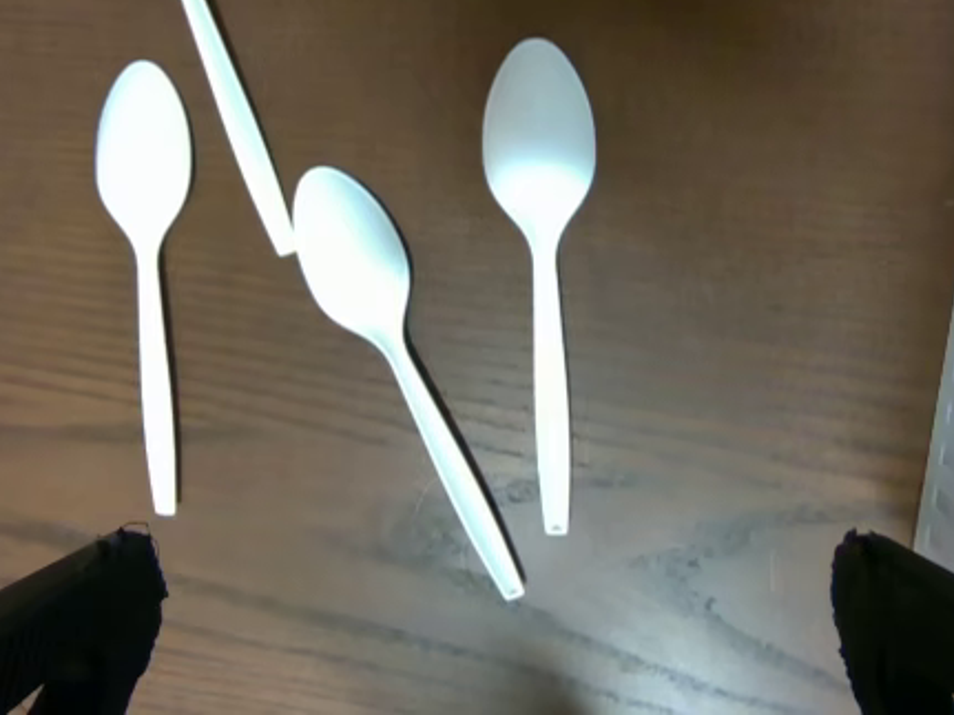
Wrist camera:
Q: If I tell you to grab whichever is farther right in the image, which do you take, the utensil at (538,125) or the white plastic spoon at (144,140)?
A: The utensil.
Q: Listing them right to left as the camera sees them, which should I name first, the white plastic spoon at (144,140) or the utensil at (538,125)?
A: The utensil.
